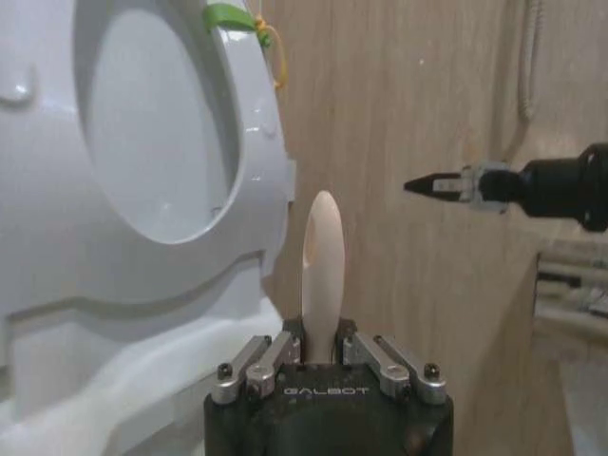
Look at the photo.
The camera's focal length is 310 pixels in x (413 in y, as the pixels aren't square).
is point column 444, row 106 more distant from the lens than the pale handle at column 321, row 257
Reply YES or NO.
YES.
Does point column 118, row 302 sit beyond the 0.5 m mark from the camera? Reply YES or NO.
NO.
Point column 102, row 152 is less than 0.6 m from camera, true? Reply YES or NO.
YES.
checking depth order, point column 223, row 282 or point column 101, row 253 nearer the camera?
Point column 101, row 253.
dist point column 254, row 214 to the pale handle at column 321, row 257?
0.319 m.
